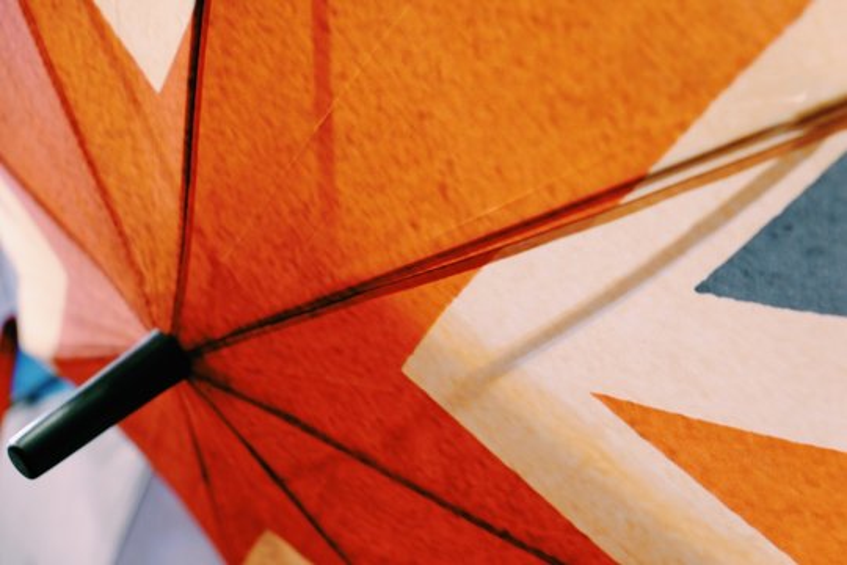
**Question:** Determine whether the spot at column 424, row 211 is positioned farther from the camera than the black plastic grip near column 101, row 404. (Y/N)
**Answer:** N

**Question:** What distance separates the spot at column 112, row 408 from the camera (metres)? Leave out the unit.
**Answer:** 0.372

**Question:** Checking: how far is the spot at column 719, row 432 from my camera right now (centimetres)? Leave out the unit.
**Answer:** 30.1

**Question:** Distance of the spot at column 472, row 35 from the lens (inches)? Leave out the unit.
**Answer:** 10.9

